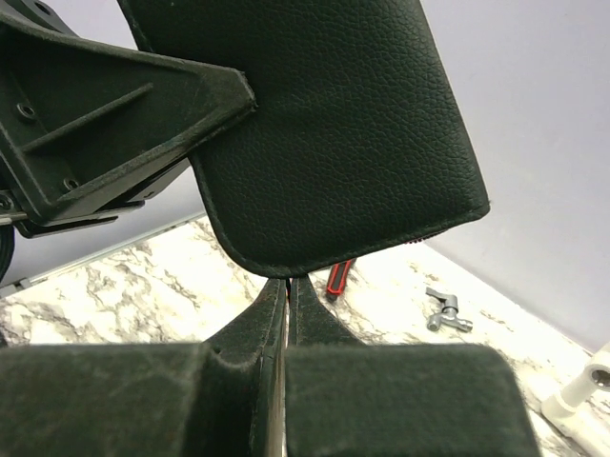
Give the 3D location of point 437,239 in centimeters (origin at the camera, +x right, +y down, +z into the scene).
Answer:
(28.7, 2.0, 82.3)

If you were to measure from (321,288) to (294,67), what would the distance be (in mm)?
572

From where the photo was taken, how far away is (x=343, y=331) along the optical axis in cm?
8.5

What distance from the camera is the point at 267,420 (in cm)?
6.1

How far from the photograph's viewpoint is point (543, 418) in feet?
1.825

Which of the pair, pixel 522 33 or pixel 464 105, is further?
pixel 464 105

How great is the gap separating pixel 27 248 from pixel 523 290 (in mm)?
885

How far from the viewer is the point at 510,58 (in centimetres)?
61.3

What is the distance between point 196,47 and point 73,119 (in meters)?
0.053

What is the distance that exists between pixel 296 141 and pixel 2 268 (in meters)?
0.141

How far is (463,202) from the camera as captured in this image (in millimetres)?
120

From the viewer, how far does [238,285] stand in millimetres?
639

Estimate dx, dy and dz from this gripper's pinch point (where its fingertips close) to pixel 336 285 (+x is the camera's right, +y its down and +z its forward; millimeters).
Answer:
(58, 77, 514)

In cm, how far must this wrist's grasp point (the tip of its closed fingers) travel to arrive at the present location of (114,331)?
47.7

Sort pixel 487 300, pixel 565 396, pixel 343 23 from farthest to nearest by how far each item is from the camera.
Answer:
pixel 487 300 > pixel 565 396 > pixel 343 23

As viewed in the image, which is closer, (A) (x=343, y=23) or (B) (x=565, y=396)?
(A) (x=343, y=23)

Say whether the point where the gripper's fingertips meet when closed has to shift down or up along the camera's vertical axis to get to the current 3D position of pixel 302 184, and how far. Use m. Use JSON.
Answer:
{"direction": "up", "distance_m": 0.035}

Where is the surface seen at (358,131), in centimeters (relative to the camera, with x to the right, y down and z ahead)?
(1.7, -3.2, 12.2)

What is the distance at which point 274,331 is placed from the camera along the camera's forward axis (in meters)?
0.086

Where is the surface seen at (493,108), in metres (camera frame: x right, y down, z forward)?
(0.328, -0.217, 0.656)

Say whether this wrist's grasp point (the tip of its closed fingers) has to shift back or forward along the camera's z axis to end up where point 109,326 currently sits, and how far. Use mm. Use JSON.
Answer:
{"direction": "forward", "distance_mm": 382}

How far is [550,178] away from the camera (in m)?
0.638

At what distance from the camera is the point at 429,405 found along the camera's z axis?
0.100 ft

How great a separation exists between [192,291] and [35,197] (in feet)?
1.653

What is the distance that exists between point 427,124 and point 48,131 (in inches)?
5.31

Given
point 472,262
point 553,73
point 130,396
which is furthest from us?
point 472,262
